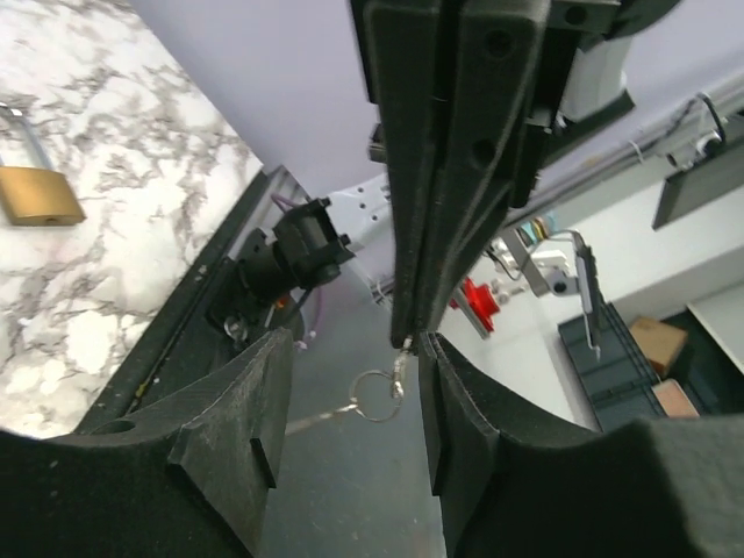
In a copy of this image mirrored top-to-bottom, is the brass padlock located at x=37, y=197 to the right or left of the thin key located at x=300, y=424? left
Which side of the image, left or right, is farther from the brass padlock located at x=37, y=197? right
